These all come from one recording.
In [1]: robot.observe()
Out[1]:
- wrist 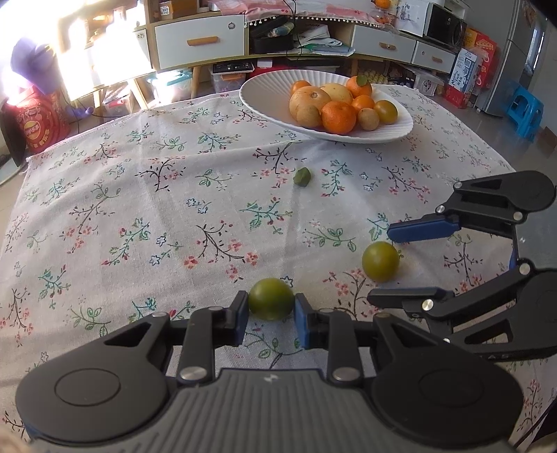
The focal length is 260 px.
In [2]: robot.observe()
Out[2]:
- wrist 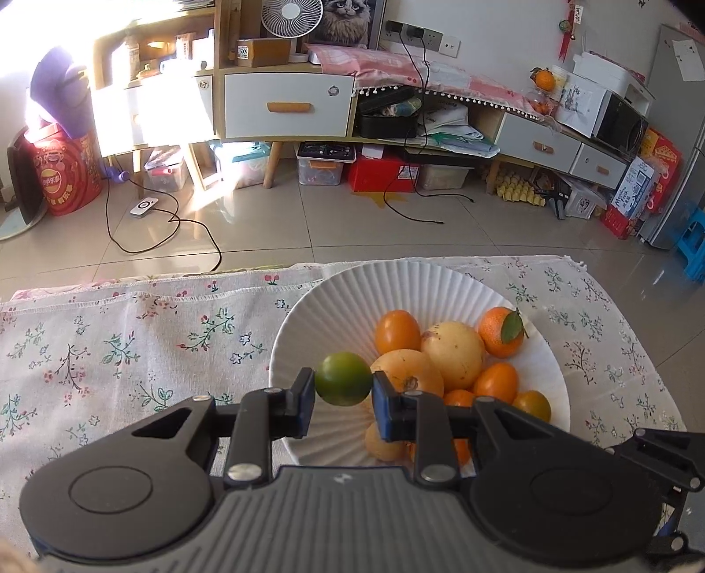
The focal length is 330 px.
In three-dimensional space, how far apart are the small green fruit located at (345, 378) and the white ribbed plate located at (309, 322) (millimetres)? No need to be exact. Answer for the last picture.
77

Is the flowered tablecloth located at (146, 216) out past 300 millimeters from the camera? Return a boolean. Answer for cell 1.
false

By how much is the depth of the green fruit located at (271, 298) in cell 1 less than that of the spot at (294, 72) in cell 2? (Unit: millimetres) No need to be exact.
570

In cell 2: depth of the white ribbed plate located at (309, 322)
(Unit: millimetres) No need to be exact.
218

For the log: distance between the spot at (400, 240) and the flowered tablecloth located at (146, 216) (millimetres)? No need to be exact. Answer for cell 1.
211

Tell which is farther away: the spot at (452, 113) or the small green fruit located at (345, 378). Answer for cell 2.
spot at (452, 113)

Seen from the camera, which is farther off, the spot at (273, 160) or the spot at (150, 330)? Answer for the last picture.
spot at (273, 160)

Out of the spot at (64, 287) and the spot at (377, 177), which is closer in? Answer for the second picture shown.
spot at (64, 287)

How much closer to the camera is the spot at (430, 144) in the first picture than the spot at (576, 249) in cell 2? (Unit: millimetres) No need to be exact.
803

